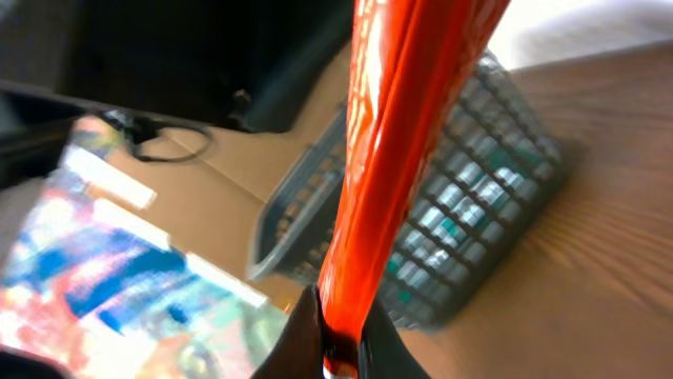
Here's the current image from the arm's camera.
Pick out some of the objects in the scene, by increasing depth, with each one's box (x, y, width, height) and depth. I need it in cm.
1. gray plastic basket: [249, 53, 317, 275]; 42.7 cm
2. colorful cloth: [0, 122, 286, 257]; 81.2 cm

